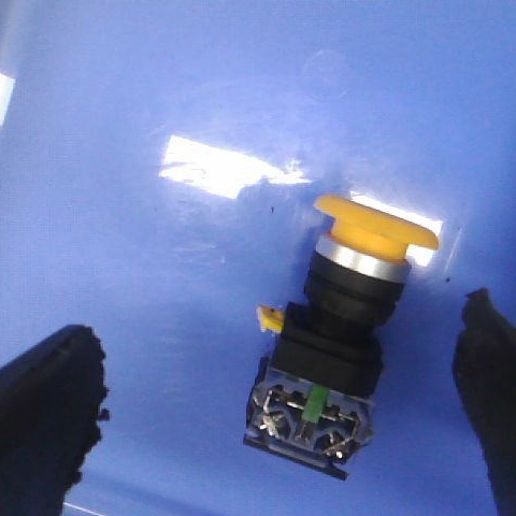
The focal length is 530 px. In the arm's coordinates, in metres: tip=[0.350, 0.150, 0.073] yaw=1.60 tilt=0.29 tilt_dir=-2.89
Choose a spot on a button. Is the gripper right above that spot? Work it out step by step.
Button: at (338, 332)
Going straight down, the gripper lands at: (284, 331)
Offset right in the image ≈ 0.017 m
Offset up in the image ≈ 0.001 m
Image right, in the arm's axes = (cos(yaw), sin(yaw)) = (cos(1.60), sin(1.60)) = (-0.029, 1.000)
Image up, in the arm's axes = (-sin(yaw), cos(yaw)) = (-1.000, -0.029)
Move = offset right × image right + offset up × image up = 0.017 × (-0.029, 1.000) + 0.001 × (-1.000, -0.029) = (-0.001, 0.017) m
Goal = tip + move = (0.350, 0.150) + (-0.001, 0.017) = (0.349, 0.167) m
Distance to move = √((-0.001)² + 0.017²) = 0.017 m
Lined up (within 0.02 m)? 0.017 < 0.02, so yes
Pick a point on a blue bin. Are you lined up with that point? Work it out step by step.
Blue bin: at (128, 259)
Going straight down, the gripper lands at: (284, 331)
Offset right in the image ≈ -0.056 m
Offset up in the image ≈ 0.018 m
Image right, in the arm's axes = (cos(yaw), sin(yaw)) = (cos(1.60), sin(1.60)) = (-0.029, 1.000)
Image up, in the arm's axes = (-sin(yaw), cos(yaw)) = (-1.000, -0.029)
Move = offset right × image right + offset up × image up = -0.056 × (-0.029, 1.000) + 0.018 × (-1.000, -0.029) = (-0.016, -0.057) m
Goal = tip + move = (0.350, 0.150) + (-0.016, -0.057) = (0.334, 0.093) m
Distance to move = √((-0.016)² + (-0.057)²) = 0.059 m
Lined up (within 0.02 m)? 0.059 ≥ 0.02, so no
